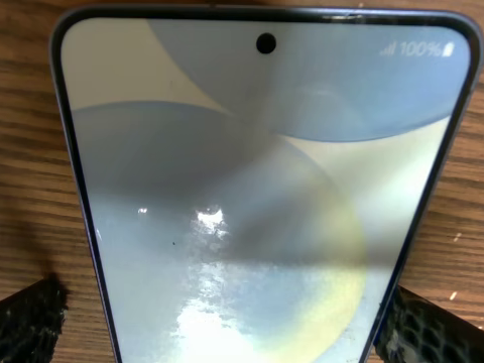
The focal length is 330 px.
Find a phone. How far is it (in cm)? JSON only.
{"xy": [262, 119], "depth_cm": 6.2}
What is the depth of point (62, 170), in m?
0.076
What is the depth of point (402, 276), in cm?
9.2
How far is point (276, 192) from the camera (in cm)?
7.0
